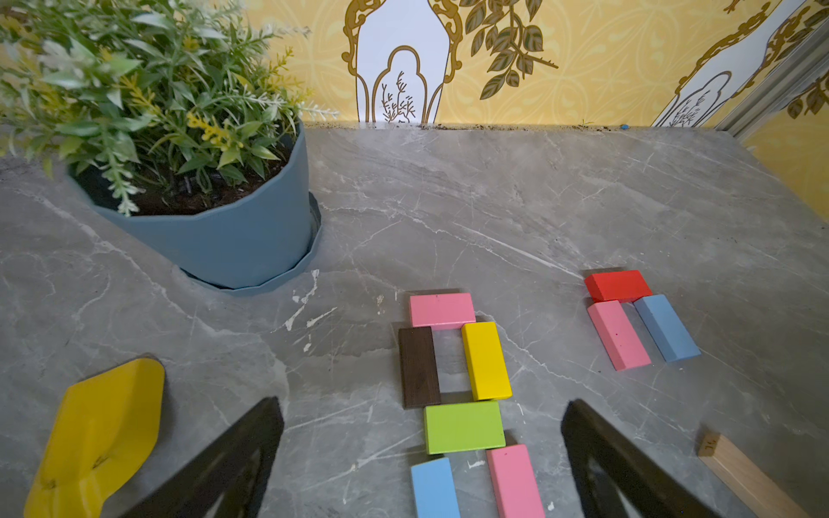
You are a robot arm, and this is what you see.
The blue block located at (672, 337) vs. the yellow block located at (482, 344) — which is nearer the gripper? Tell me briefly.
The answer is the yellow block.
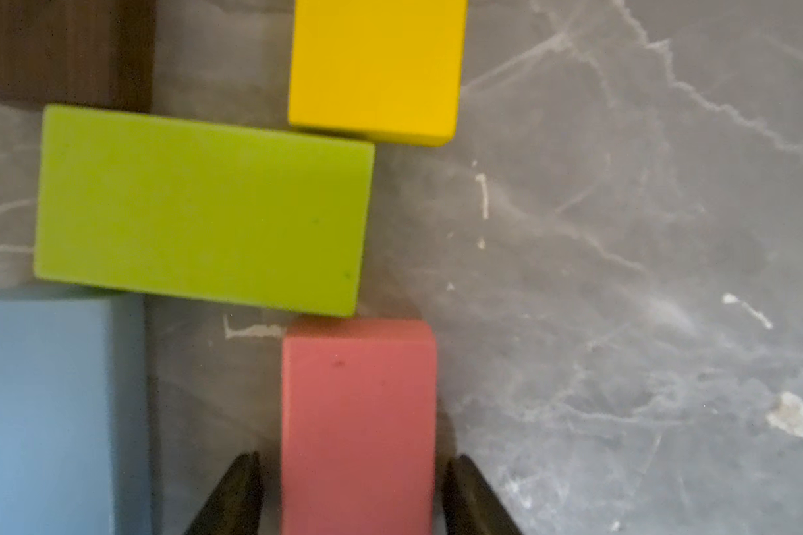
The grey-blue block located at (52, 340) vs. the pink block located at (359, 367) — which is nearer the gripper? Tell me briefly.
The answer is the pink block.
